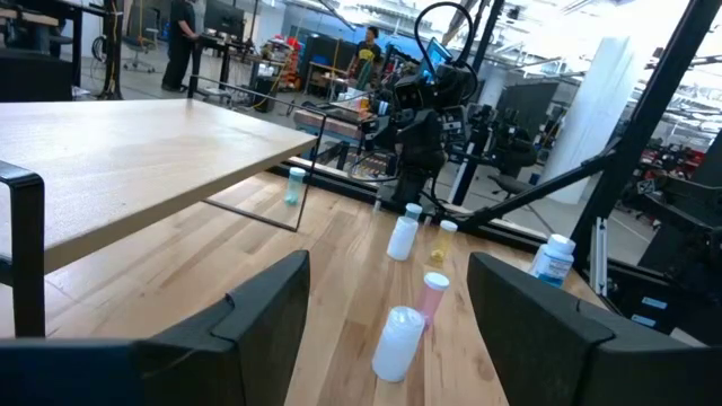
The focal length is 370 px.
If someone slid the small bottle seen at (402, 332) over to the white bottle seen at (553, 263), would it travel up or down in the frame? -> up
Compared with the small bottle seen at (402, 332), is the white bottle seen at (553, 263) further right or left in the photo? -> right
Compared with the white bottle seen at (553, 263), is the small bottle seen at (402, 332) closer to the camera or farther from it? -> closer
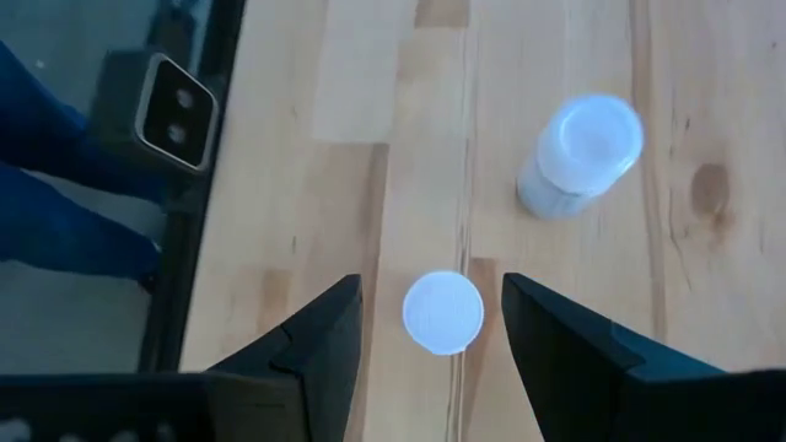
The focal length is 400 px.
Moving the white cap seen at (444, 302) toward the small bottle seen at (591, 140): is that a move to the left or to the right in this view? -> right
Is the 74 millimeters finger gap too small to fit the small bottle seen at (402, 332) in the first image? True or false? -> false
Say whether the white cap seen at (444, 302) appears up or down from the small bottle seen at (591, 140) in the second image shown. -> down
